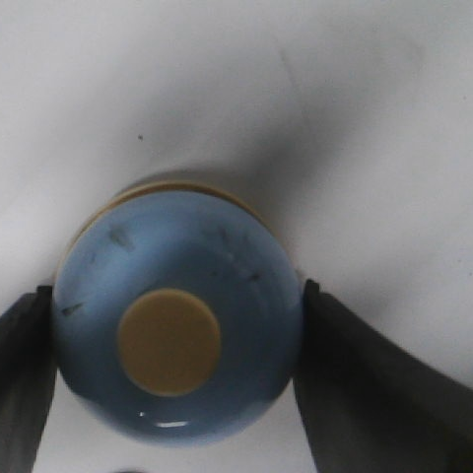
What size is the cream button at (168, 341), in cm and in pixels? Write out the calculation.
Real size: about 2.0 cm
Edges: (168, 289), (168, 396)
Apparent size = 396 - 289 = 107 px
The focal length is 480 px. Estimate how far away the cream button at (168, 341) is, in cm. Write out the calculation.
Depth = focal length * real size / apparent size = 480 * 2.0 / 107 = 9.0 cm
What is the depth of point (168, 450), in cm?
13.4
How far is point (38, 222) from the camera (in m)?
0.135
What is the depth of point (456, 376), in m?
0.131
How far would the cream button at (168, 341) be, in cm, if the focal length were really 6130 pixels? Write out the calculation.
Depth = focal length * real size / apparent size = 6130 * 2.0 / 107 = 114.6 cm
